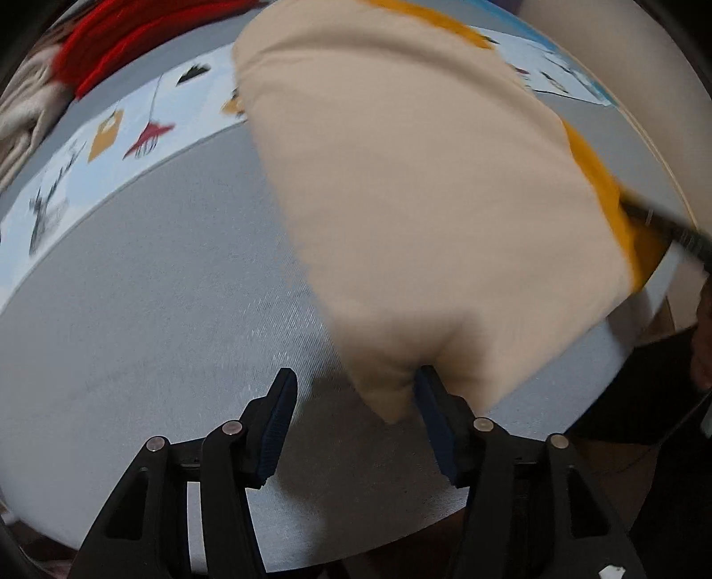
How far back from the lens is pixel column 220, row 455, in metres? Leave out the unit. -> 0.063
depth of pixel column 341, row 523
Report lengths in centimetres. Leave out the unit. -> 14.5
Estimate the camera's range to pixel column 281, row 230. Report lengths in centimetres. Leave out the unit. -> 19.3
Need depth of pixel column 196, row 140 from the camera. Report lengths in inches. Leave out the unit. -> 8.5
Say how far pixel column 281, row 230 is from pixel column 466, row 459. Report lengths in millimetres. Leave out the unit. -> 183
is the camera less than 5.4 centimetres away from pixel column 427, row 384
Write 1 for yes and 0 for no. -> 0
